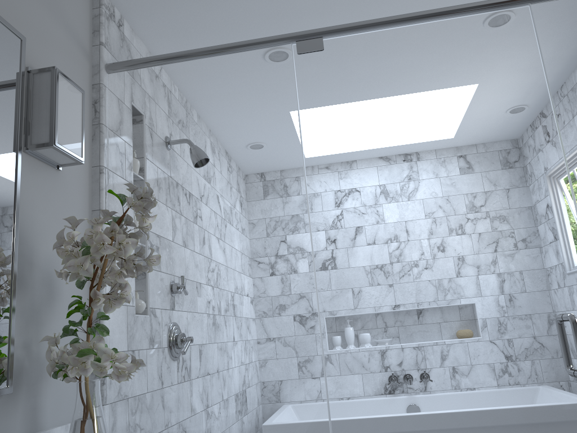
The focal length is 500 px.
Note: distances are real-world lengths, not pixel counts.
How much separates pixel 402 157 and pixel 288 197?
162cm

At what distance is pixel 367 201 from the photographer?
648cm

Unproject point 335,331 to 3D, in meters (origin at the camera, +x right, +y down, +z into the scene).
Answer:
(0.54, 1.33, 5.78)

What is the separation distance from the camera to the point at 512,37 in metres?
5.67

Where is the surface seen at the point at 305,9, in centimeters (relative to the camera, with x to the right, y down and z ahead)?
(7, -90, 218)

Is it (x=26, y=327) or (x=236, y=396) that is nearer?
(x=26, y=327)

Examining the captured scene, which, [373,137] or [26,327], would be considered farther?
[373,137]

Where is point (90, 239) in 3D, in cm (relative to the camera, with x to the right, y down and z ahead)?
(-49, 6, 123)

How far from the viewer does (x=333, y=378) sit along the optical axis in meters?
5.41

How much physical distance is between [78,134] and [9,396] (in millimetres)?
768

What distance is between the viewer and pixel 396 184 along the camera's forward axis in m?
6.51

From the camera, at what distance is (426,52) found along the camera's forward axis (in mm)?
5859

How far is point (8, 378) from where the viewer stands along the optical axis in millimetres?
1209

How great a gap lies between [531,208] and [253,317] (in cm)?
358

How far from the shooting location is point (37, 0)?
1.57 meters

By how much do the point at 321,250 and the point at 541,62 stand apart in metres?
3.36

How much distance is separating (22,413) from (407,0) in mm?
2086

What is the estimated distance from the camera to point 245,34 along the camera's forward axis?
2.32m

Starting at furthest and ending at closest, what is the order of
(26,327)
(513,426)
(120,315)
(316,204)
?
(316,204) > (120,315) > (513,426) > (26,327)

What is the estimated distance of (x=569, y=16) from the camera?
217 inches

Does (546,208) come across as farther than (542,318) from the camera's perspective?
Yes

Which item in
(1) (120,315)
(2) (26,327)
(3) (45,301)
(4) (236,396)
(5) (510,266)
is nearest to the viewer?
(2) (26,327)

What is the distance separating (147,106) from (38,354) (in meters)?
5.02
